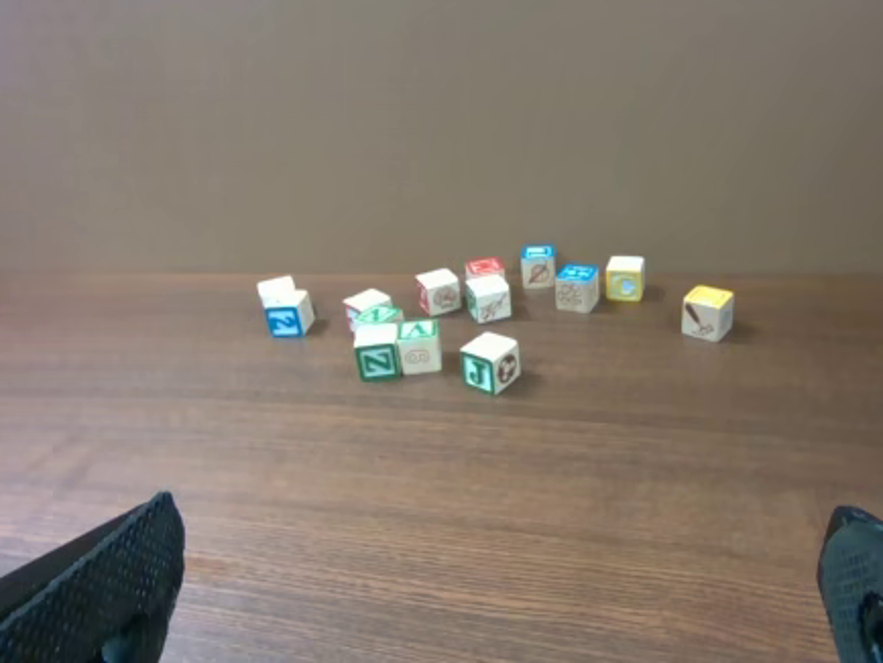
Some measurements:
Measured from the fingertips, the whitish wooden cube at pixel (x=489, y=356) is 361 mm away.
